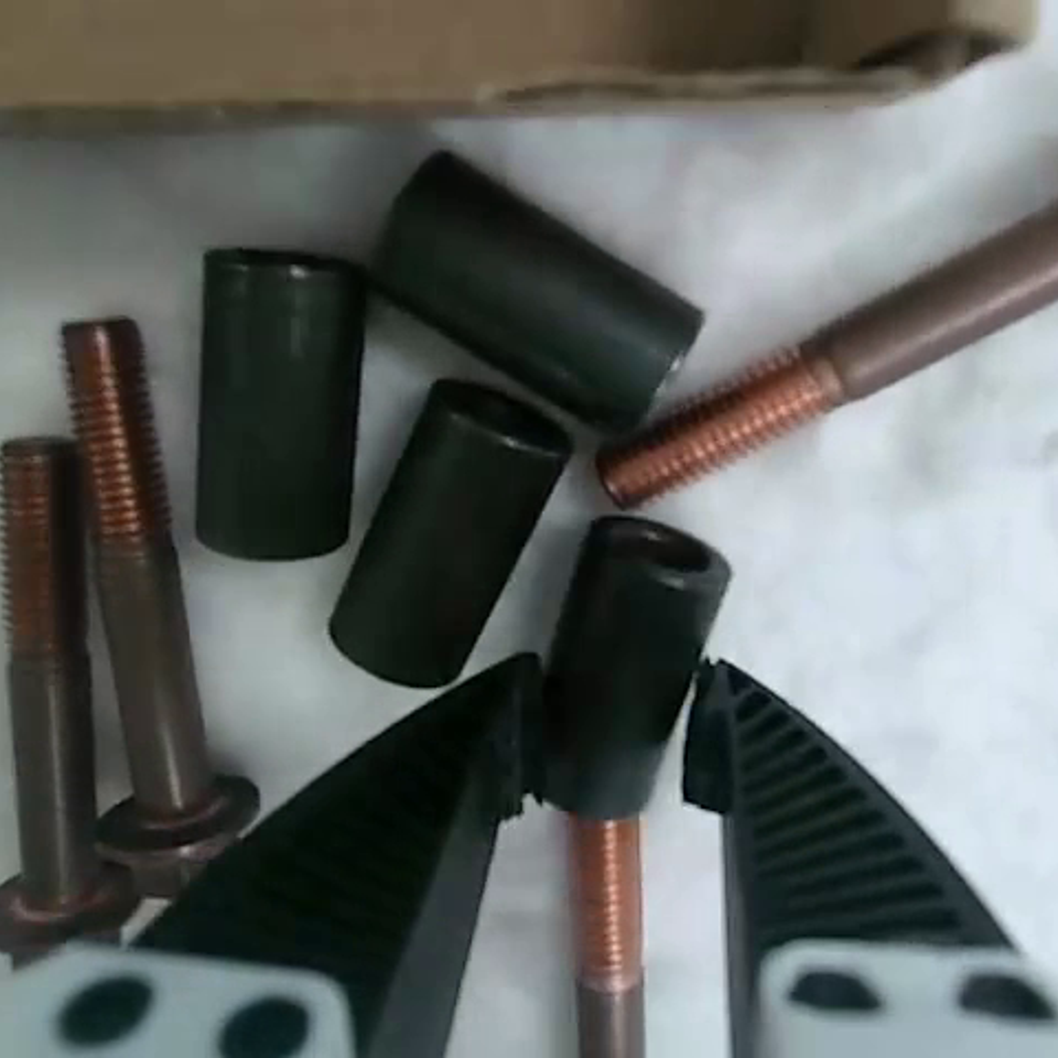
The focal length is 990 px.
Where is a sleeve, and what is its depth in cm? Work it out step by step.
Position in the image: (642, 598)
Edge pixels: (565, 809), (668, 528)
Apparent size = √((668 - 565)² + (809 - 528)²) = 299 px
Real size ≈ 3.7 cm
Distance = focal length × real size / apparent size = 990 × 3.7 / 299 = 12.3 cm
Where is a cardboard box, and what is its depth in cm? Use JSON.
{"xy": [424, 58], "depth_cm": 10.8}
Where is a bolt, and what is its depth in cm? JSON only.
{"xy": [605, 940], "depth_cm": 13.7}
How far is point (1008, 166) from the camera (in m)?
0.112
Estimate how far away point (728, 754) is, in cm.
10.8
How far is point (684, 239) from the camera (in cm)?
11.6
